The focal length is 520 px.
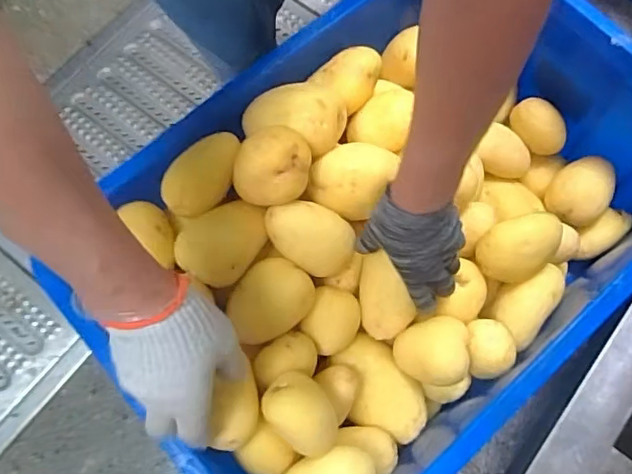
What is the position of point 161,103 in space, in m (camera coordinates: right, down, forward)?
(-0.239, -0.207, 0.850)

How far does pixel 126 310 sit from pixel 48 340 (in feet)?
1.603

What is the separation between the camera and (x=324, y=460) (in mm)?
460

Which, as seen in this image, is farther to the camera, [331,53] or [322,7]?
[322,7]

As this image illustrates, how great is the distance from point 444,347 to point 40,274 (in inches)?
15.20

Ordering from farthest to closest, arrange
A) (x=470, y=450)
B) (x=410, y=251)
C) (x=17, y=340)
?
(x=17, y=340), (x=410, y=251), (x=470, y=450)

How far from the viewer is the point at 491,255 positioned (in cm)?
53.8

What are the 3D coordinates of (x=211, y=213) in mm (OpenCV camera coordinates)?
(-101, -22, 526)

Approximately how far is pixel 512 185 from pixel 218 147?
0.380 meters

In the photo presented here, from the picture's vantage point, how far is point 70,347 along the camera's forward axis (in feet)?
2.416

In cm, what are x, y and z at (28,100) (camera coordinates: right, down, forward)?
(-14.7, -7.0, 28.5)

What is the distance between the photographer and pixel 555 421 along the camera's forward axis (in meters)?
0.452

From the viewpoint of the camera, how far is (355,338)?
1.836 feet

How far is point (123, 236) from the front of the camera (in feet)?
1.073

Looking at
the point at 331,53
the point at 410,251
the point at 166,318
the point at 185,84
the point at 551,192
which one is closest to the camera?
the point at 166,318

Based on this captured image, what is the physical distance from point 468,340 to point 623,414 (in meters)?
0.154

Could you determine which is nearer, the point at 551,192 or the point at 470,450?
the point at 470,450

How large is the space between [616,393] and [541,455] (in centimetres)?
9.0

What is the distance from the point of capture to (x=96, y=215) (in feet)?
1.019

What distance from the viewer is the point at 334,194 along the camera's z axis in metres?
0.520

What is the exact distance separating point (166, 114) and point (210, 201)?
1.214 ft

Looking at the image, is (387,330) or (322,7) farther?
(322,7)

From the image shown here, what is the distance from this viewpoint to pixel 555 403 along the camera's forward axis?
1.525 feet
